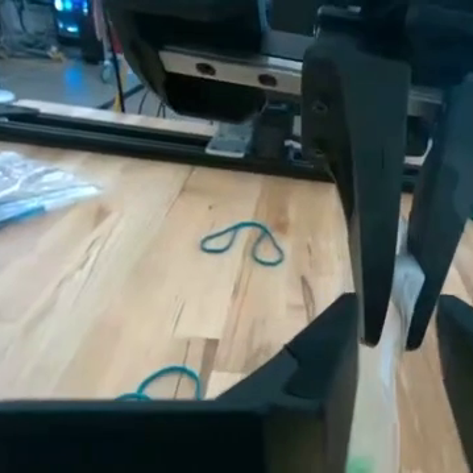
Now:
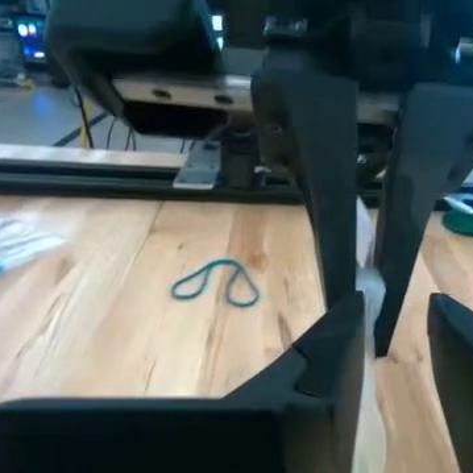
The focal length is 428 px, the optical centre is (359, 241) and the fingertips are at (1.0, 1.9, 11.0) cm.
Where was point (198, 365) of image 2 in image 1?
[224, 312]
